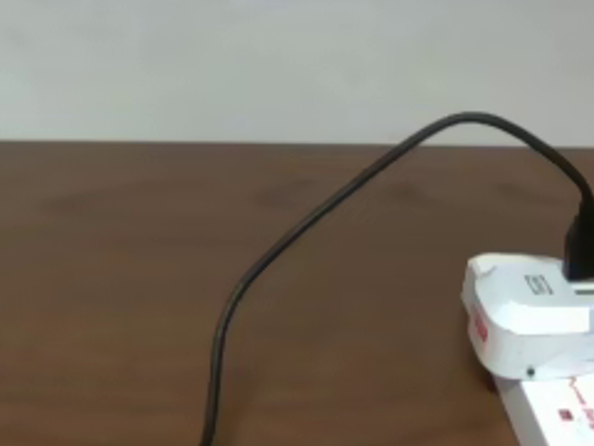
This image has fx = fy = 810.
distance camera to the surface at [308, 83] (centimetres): 60.2
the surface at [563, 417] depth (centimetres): 31.8
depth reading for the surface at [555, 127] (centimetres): 62.3
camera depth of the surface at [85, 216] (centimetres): 51.0
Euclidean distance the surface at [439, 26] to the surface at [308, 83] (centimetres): 10.2
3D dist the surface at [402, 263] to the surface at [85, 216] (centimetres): 20.2
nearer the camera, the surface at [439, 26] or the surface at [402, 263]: surface at [402, 263]
